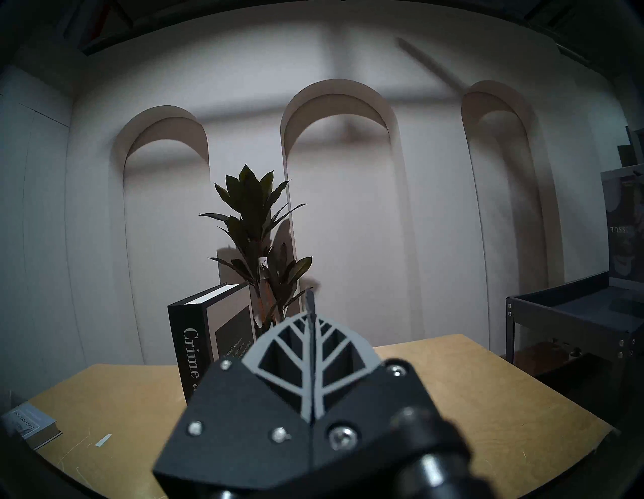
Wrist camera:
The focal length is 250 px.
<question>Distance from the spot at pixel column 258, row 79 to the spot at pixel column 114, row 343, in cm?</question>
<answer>212.5 cm.</answer>
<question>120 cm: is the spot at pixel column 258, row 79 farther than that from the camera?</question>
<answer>Yes.</answer>
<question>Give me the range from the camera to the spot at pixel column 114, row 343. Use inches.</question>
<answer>60.2 in.</answer>
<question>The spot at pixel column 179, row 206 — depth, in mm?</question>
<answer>1732 mm.</answer>
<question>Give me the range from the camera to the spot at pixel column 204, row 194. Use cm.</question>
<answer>173.4 cm.</answer>
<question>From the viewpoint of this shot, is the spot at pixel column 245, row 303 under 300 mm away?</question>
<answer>No.</answer>
